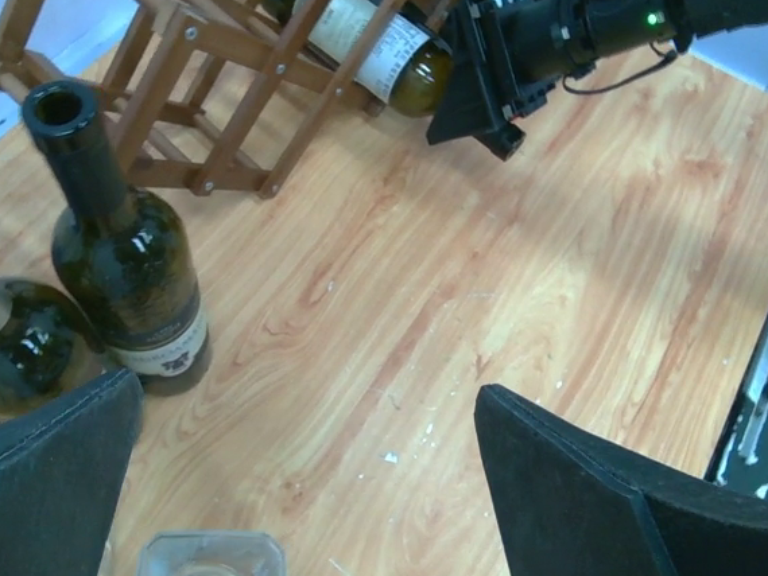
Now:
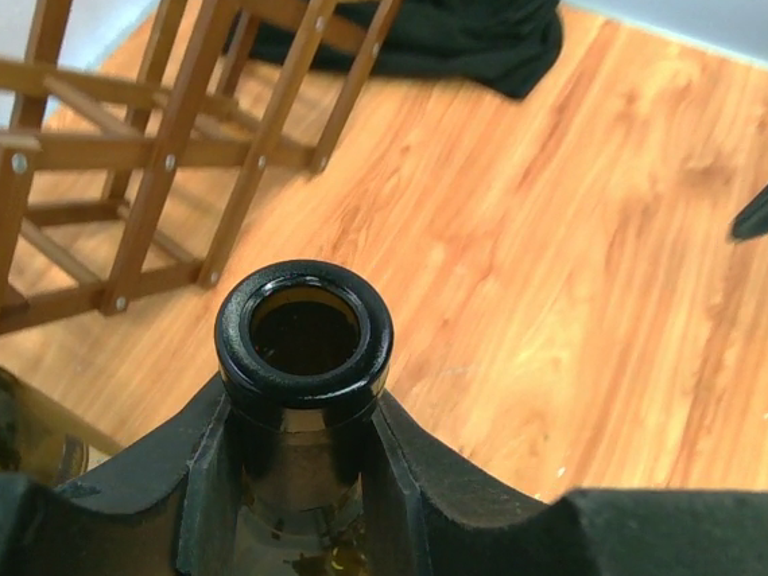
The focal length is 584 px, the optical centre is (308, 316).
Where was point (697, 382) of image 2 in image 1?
[674, 329]
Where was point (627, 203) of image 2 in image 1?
[634, 180]
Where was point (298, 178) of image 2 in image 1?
[357, 118]
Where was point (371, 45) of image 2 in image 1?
[444, 7]
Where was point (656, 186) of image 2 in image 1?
[659, 170]
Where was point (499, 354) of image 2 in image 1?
[517, 286]
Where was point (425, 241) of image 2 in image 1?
[462, 187]
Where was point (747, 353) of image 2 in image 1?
[715, 312]
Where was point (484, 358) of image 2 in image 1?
[504, 288]
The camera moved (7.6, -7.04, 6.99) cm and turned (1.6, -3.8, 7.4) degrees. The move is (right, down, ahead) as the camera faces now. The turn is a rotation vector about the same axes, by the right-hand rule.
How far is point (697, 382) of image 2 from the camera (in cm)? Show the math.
In image 1: (674, 329)
Lens distortion: small
With the camera's turn undone = (674, 329) rotated by (-1.6, 3.8, -7.4) degrees = (730, 294)
Parallax in y = 294 - 382 = -88 px
Pixels from centre = 294 - 316 = -22 px
Depth = (focal length * move down - pixels from centre * move ahead) / parallax = (584 * (-7.04) - (-22) * 6.99) / (-88) = (-4111.36 - (-153.78)) / (-88) = -3957.58 / (-88) = 45.0 cm
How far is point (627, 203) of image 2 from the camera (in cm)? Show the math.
In image 1: (634, 180)
Lens distortion: small
With the camera's turn undone = (634, 180) rotated by (-1.6, 3.8, -7.4) degrees = (664, 147)
Parallax in y = 147 - 203 = -56 px
Pixels from centre = 147 - 316 = -169 px
Depth = (focal length * move down - pixels from centre * move ahead) / parallax = (584 * (-7.04) - (-169) * 6.99) / (-56) = (-4111.36 - (-1181.31)) / (-56) = -2930.05 / (-56) = 52.3 cm
